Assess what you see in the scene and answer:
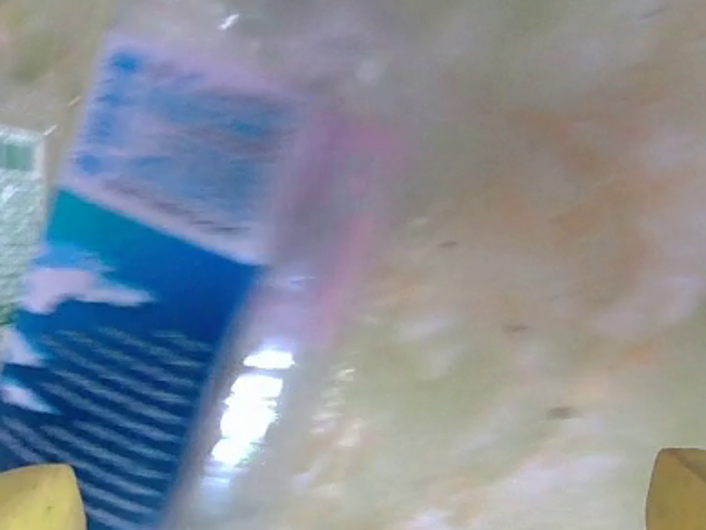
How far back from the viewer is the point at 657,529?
94 millimetres

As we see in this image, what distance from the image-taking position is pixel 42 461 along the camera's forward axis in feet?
0.39

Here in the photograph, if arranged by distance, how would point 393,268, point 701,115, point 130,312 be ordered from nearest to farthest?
point 130,312
point 701,115
point 393,268

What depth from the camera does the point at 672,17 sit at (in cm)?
13.7

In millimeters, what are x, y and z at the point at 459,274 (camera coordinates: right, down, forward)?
(23, 2, 153)

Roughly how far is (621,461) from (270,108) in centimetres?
9.8

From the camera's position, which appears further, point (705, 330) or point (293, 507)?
point (293, 507)

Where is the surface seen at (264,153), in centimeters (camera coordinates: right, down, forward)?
(-1.4, -1.8, 11.3)

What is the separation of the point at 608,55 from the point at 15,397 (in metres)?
0.13

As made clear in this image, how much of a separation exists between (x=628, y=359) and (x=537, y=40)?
0.222ft

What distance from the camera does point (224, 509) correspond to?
173 mm

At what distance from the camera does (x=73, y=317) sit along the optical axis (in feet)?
0.39

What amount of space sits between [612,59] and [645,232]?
3.6 centimetres

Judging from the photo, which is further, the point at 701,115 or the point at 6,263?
the point at 6,263

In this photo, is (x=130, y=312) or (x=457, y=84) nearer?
(x=130, y=312)

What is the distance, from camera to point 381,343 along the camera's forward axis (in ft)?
0.52

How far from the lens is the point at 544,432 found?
0.487 feet

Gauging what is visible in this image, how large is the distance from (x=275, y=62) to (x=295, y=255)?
0.05 m

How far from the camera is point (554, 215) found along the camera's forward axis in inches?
5.75

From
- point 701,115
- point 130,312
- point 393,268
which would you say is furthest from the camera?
point 393,268

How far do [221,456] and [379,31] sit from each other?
0.11 meters

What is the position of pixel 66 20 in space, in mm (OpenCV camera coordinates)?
(-76, -65, 183)

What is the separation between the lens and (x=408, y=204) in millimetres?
156
